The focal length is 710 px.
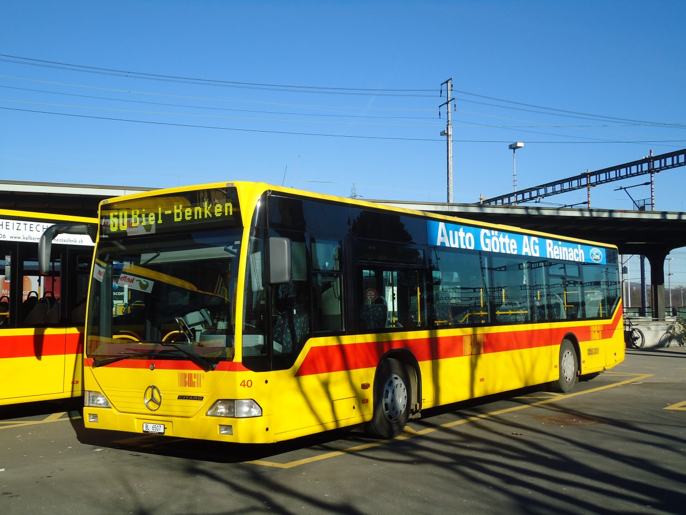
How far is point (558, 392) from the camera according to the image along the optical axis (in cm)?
1447

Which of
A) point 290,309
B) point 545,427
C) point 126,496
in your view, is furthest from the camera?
point 545,427

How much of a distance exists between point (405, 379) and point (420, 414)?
778 mm

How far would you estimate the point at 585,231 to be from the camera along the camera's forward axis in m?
37.8

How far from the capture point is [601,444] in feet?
29.2

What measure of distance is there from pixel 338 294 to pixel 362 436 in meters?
2.29

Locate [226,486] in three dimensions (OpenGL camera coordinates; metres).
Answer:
(-1.14, -2.23, -6.97)

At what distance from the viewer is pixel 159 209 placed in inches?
323

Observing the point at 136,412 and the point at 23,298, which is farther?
the point at 23,298

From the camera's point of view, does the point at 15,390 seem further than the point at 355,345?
Yes

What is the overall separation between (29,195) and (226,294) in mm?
17784

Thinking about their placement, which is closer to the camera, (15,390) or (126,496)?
(126,496)

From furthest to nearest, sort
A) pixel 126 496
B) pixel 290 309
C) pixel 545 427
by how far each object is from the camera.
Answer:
pixel 545 427 > pixel 290 309 > pixel 126 496

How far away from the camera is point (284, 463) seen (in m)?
8.02

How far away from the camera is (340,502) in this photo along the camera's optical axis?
633 centimetres

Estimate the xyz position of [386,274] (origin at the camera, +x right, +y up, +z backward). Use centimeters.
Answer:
(58, -23, -953)

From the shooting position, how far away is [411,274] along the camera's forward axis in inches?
394

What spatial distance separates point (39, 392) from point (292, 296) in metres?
5.34

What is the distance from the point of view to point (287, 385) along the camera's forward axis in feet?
25.2

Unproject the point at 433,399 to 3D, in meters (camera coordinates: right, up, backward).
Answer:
(1.29, -2.04, -10.25)

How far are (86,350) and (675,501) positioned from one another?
6.41 m

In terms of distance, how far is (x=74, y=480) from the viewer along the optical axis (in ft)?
23.7

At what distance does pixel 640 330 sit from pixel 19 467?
88.4 feet
